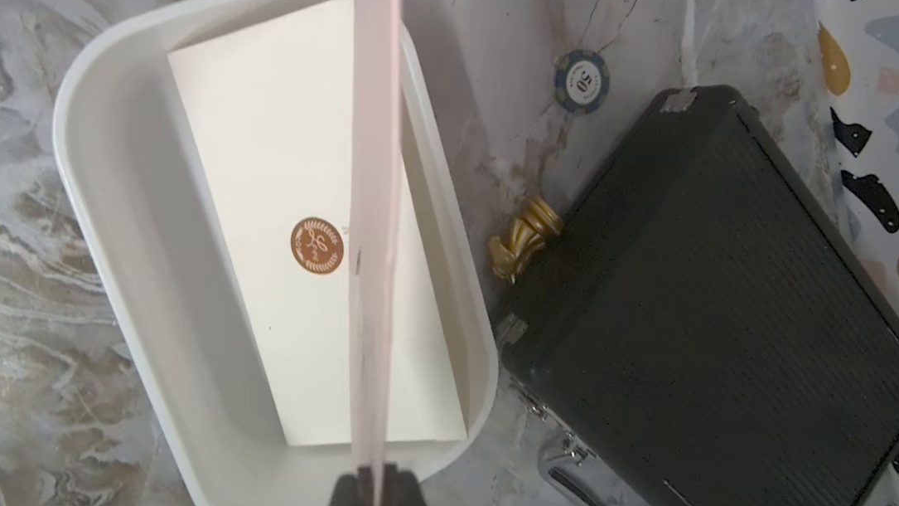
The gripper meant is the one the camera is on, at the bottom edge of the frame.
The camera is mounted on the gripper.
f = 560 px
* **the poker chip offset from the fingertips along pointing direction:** 29.3 cm
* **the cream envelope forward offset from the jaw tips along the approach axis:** 19.8 cm
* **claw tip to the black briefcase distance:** 32.0 cm
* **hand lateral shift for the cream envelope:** Left: 5.0 cm
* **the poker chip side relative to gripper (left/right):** Right
